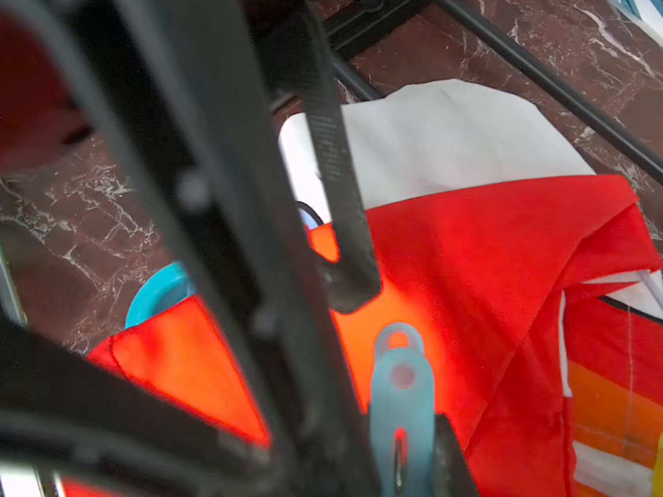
I wonder if point <595, 143> is further away from the camera than the teal clothespin seen at <400, 412>. Yes or no?
Answer:
yes
I wonder if point <114, 317> is further away from the camera than point <549, 382>. Yes or no?
Answer:
yes
I wonder if point <123, 189> is further away from the camera than point <5, 338>. Yes or no?
Answer:
yes
From point <114, 317>, how far is the teal clothespin seen at <400, 412>, in millimeters? No need to be exact. Tell me briefly.
Answer:
Around 358 millimetres, point to point.
Give me the direct distance from point <549, 382> to point <569, 62>. Measure in millimeters. No need to be exact. Tell me briefly.
Answer:
Around 416 millimetres, point to point.
